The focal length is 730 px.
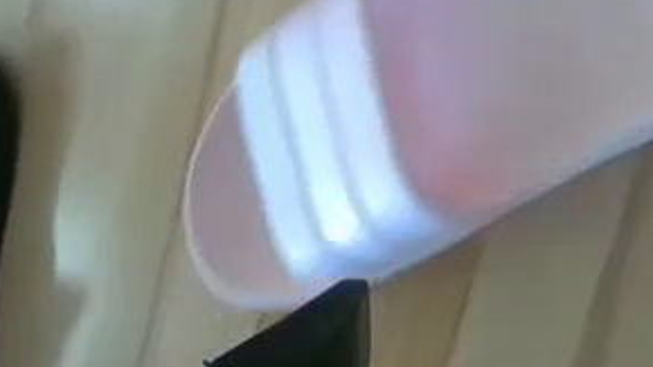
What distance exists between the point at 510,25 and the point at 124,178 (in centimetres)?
19.6

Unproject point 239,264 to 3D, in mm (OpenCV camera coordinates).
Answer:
(-33, 32, 301)

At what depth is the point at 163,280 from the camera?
13.68 inches

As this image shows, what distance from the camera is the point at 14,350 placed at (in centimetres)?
40.0

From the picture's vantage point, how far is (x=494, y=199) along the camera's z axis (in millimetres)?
226

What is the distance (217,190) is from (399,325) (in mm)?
91

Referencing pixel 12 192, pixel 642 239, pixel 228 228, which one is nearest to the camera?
pixel 642 239

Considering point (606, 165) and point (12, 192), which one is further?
point (12, 192)

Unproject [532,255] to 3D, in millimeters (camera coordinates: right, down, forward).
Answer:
(74, 26, 255)

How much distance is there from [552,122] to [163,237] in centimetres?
18.6

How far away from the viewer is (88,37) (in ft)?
1.214

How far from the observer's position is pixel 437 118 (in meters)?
0.228

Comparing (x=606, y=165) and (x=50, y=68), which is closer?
(x=606, y=165)

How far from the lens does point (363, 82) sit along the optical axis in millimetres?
220

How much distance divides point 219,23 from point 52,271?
151 millimetres

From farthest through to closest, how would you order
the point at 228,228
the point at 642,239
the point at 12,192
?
the point at 12,192 > the point at 228,228 > the point at 642,239

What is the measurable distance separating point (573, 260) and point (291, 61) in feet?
0.387

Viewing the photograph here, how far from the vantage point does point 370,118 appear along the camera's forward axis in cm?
21.8

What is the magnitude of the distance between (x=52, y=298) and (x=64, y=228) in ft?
0.116

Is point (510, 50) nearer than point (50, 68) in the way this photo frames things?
Yes

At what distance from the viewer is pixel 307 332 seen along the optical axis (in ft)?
0.290

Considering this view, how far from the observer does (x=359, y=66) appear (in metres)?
0.221

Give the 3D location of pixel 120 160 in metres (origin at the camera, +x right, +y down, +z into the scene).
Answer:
(-0.093, -0.010, 0.360)
